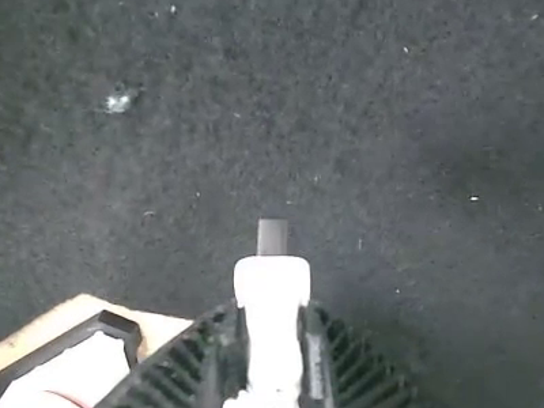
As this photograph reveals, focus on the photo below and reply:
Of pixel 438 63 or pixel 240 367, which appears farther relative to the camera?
pixel 438 63

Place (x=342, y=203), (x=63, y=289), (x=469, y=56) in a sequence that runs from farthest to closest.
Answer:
1. (x=63, y=289)
2. (x=342, y=203)
3. (x=469, y=56)

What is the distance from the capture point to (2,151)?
7.33 inches

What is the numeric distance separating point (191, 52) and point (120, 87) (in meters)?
0.023

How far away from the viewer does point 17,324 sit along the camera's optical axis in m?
0.216

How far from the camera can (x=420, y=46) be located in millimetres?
158

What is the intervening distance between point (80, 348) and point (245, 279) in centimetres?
11.0

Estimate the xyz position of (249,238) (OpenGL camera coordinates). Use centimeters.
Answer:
(-0.7, -1.1, -18.9)

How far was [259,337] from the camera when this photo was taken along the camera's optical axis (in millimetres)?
128

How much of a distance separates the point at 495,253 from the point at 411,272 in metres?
0.025

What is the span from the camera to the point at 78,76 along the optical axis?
0.173 meters

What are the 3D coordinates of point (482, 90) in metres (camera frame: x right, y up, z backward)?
(0.055, 0.030, -0.161)

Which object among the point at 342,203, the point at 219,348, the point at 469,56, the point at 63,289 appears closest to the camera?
the point at 219,348

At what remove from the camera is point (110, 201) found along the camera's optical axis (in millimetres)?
189

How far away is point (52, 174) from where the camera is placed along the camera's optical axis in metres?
0.187

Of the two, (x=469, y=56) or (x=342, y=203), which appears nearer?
(x=469, y=56)

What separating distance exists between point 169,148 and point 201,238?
0.030 m

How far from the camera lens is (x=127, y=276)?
20.1 cm

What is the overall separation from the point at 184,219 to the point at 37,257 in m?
0.052

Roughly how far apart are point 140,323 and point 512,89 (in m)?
0.137

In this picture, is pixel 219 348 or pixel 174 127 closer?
pixel 219 348

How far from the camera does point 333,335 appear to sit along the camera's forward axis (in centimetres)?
12.2

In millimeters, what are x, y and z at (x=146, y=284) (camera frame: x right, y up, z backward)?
(-41, -26, -201)
